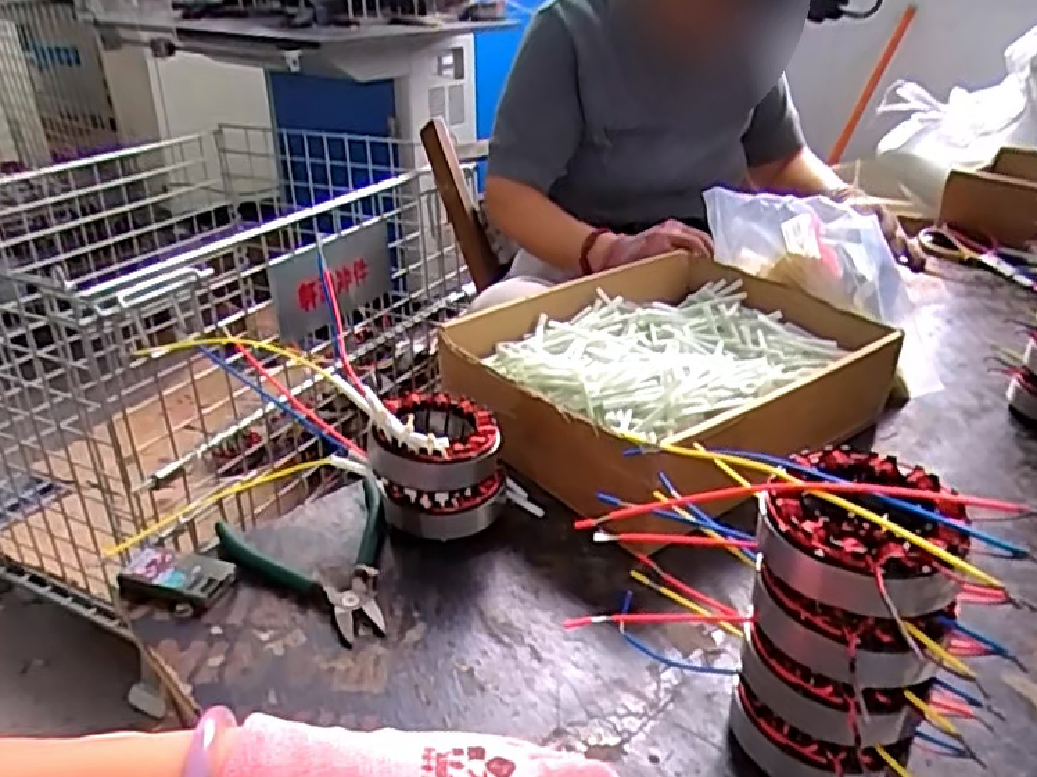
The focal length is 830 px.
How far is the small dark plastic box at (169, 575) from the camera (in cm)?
53.8
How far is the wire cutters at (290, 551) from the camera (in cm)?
54.4
